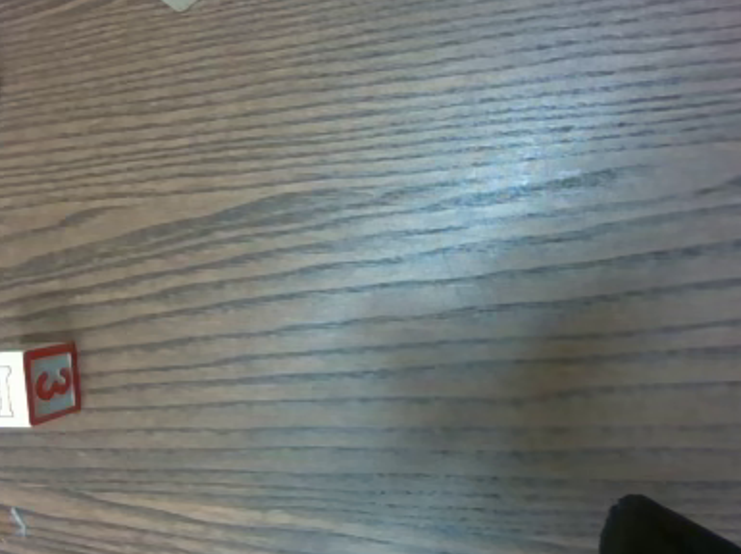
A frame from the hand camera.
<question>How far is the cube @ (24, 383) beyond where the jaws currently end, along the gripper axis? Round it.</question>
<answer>13 cm forward.</answer>
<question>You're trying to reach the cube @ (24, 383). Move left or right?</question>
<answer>Hmm, left.</answer>
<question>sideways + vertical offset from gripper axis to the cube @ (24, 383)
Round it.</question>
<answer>You'd move 11 cm left and 6 cm down.</answer>
